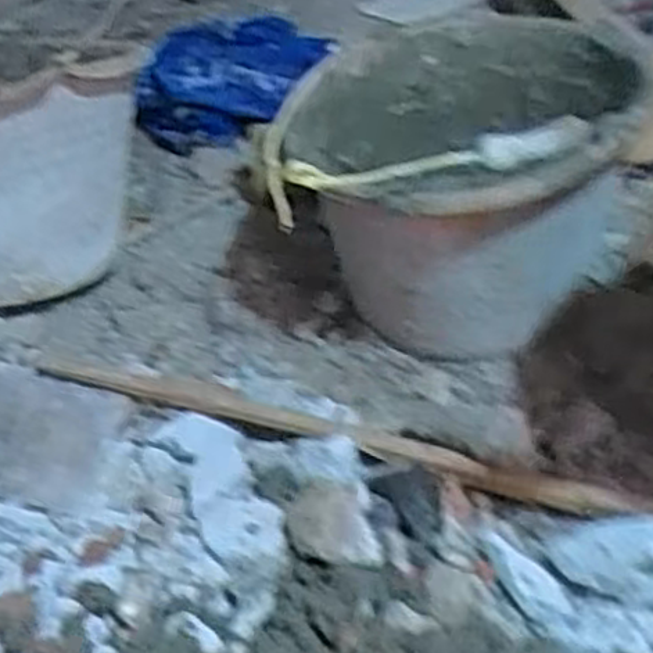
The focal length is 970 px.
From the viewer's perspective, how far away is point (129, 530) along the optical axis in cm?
67.0

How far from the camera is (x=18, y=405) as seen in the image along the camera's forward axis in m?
0.76

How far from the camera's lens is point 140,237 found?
3.285ft

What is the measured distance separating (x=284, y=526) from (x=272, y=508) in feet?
0.07

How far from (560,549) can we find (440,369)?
20.7 cm

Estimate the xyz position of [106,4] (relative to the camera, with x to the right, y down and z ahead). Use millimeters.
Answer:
(-392, -567, 1717)

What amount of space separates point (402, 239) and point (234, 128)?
1.478 feet

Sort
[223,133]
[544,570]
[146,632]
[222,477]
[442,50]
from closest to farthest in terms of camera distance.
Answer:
[146,632] < [544,570] < [222,477] < [442,50] < [223,133]

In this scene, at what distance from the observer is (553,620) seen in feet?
1.92

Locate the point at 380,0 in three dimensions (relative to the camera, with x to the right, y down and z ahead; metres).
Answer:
(0.083, -0.532, 1.652)

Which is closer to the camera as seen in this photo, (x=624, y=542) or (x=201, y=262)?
(x=624, y=542)

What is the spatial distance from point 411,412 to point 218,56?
0.61m

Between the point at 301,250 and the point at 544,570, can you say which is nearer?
the point at 544,570

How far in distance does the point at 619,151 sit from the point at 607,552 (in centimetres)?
26.7

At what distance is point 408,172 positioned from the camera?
63.9 cm

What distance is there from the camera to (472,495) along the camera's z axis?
0.67 meters

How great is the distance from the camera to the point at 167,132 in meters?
1.17

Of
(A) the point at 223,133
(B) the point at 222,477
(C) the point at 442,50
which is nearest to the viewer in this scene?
(B) the point at 222,477

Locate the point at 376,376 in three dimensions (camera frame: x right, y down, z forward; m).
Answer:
(0.039, 0.042, 0.804)

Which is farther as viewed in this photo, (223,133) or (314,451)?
(223,133)

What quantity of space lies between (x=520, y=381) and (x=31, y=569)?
39.8cm

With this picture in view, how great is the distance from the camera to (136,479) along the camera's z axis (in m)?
0.70

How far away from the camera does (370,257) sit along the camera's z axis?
78.1cm
